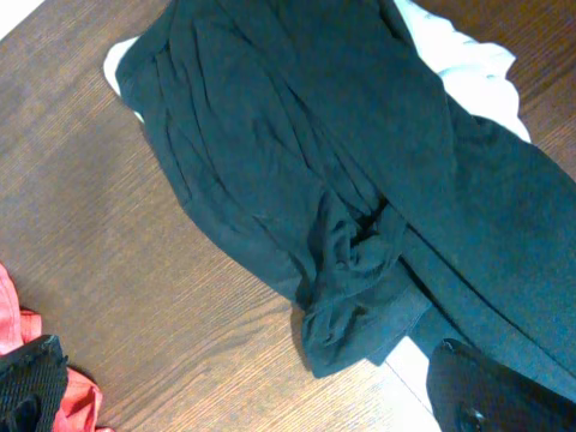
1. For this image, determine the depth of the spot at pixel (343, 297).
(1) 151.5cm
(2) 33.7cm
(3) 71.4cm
2
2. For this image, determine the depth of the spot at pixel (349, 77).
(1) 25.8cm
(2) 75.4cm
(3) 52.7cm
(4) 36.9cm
4
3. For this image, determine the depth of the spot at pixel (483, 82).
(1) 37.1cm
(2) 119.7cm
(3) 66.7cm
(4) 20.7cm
1
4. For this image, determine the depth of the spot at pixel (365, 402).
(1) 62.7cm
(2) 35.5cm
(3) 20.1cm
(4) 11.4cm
2
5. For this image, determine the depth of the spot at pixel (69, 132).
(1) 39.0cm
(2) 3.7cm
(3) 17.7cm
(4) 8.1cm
1
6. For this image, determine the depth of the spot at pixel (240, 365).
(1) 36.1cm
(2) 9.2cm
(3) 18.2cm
1
